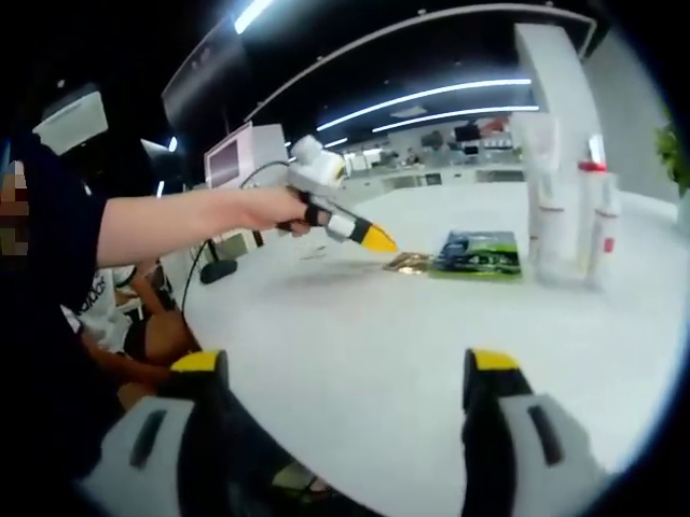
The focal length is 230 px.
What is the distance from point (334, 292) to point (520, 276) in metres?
0.228

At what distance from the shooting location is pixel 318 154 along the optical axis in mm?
279

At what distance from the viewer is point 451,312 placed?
0.621ft

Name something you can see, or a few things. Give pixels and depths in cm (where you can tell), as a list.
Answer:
- dark sachet [480, 254]: 26.2 cm
- upright bottles [543, 194]
- gold sachet [408, 260]: 32.1 cm
- table [356, 313]: 22.8 cm

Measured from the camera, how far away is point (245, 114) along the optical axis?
3.424m

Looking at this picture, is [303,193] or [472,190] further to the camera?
[472,190]

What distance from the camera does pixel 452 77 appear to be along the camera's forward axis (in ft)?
8.914

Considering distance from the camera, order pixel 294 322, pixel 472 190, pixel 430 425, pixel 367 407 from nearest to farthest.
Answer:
pixel 430 425 < pixel 367 407 < pixel 294 322 < pixel 472 190

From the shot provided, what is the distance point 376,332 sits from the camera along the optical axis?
19.4 cm

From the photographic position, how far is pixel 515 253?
0.236m

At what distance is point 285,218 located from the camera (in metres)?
0.295

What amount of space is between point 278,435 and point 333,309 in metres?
0.152

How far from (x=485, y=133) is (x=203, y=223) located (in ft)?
16.995

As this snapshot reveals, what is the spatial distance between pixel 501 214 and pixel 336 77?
12.452ft

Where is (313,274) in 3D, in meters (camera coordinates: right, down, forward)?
(-0.049, 0.029, 0.353)

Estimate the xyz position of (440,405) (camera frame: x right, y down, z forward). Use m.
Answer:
(0.060, 0.094, 0.109)

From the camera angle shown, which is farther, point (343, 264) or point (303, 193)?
point (343, 264)

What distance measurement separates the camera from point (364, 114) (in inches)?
164.64
